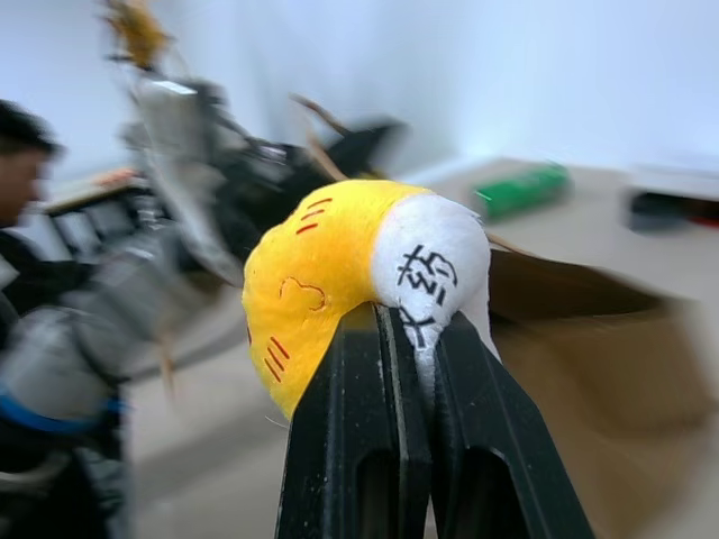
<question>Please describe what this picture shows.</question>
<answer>A black gripper is in the foreground with a yellow and white plush toy, while a light-coloured table with an open brown box and a green cylindrical item, a blurred robotic arm and a person appear in the background.</answer>
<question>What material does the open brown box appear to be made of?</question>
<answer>It appears to be cardboard.</answer>
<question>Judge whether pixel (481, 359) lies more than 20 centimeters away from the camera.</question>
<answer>no</answer>
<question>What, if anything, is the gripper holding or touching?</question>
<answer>The gripper is holding a yellow and white plush toy.</answer>
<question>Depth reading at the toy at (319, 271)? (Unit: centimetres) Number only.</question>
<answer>10.3</answer>
